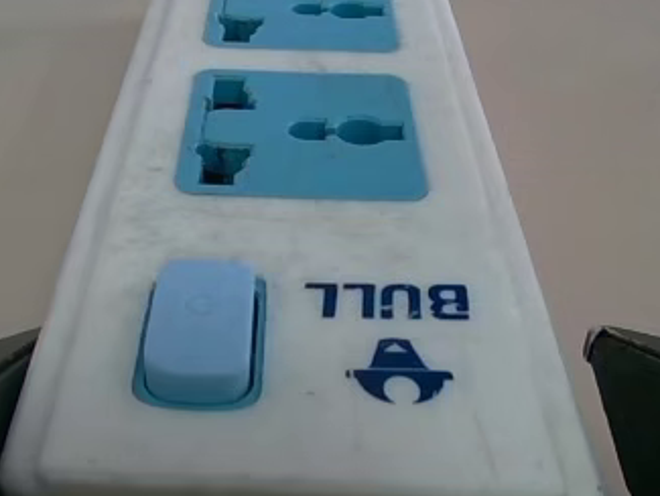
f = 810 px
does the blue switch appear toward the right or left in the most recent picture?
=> left
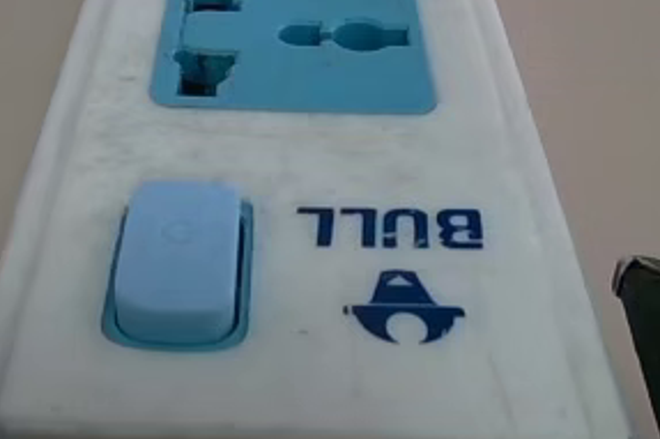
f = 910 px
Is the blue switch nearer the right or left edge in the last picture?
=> left
